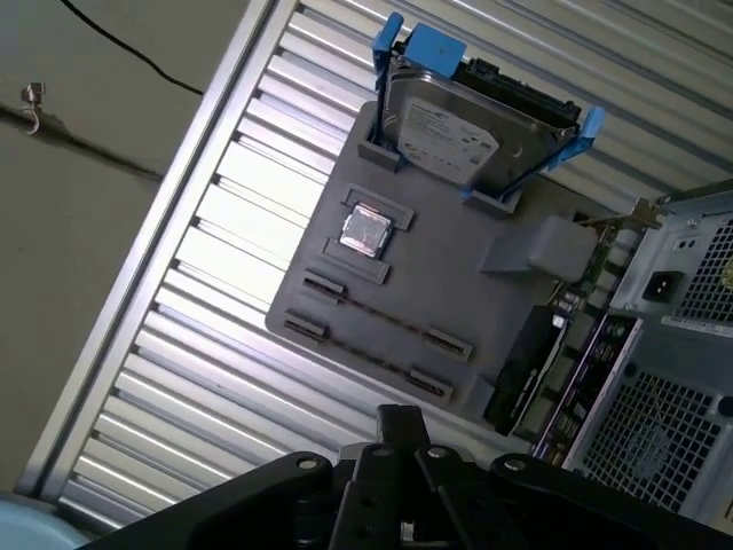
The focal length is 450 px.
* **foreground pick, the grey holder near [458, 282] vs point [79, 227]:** grey holder near [458, 282]
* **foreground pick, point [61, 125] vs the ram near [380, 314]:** ram near [380, 314]
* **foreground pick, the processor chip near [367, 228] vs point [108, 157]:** processor chip near [367, 228]
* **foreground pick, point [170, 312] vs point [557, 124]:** point [557, 124]
